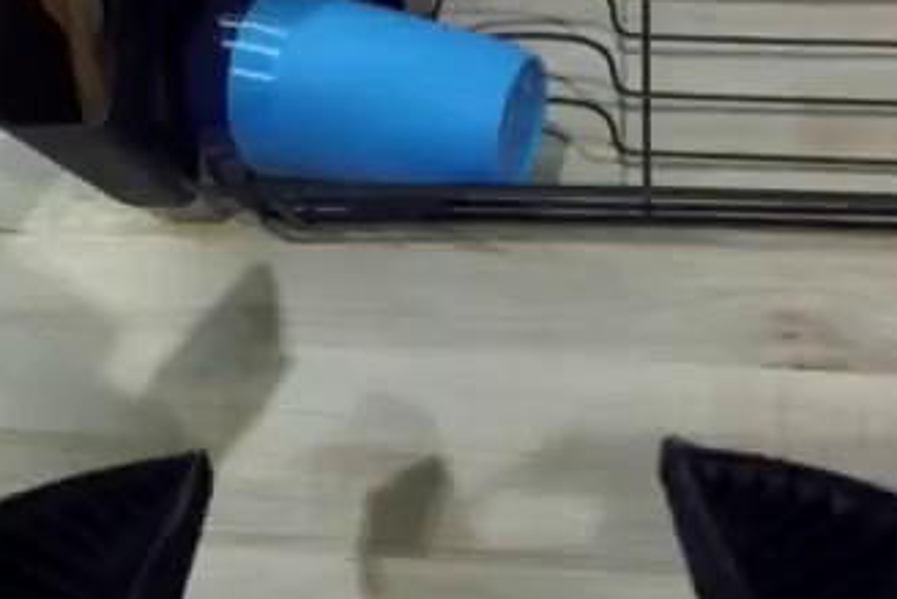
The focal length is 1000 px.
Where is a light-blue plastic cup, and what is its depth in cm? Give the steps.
Location: (376, 94)
Endpoints: (220, 77), (545, 94)
Apparent span = √((545 - 220)² + (94 - 77)²) = 325 px
Physical span ≈ 11.9 cm
Depth = focal length · physical span / apparent span = 1000 · 11.9 / 325 = 36.6 cm
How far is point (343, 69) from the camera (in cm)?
35.6
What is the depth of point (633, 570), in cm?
42.5
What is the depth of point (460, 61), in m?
0.35
